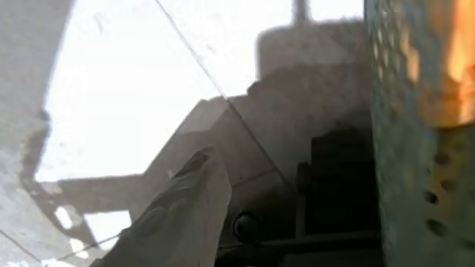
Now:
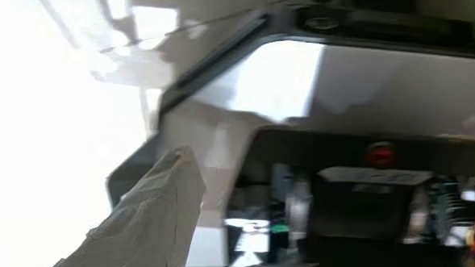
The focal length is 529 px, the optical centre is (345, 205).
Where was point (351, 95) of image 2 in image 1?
out of view
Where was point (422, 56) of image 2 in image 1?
out of view
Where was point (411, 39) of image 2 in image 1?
out of view
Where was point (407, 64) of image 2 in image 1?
out of view
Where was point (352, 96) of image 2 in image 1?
out of view
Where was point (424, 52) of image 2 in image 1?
out of view
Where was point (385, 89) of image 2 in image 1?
out of view
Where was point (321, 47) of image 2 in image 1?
out of view
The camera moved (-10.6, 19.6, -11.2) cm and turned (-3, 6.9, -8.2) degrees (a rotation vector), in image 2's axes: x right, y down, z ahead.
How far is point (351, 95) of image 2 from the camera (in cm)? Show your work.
In image 1: out of view, so can't triangulate
Estimated depth ≈ 50.9 cm
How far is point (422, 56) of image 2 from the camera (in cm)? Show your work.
In image 1: out of view, so can't triangulate
Estimated depth ≈ 48.3 cm
